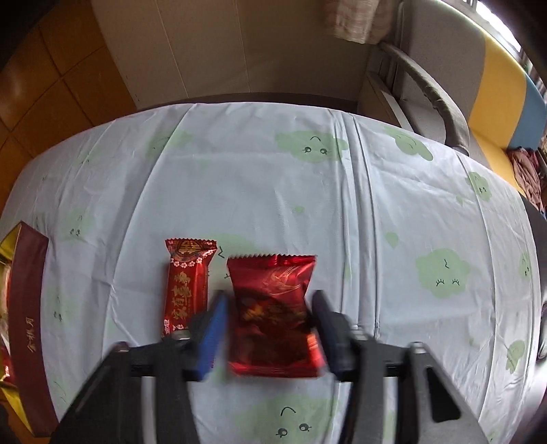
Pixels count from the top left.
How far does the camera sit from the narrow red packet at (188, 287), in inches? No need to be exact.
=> The narrow red packet at (188, 287) sits about 4 in away.
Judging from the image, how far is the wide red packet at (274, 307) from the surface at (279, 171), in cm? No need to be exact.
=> They're about 11 cm apart.
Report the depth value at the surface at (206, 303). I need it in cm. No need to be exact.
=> Estimated at 12 cm.
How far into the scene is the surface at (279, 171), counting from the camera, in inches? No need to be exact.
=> I'd say 6 in.
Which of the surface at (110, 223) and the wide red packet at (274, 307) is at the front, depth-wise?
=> The wide red packet at (274, 307) is nearer.
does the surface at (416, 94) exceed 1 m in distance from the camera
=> no
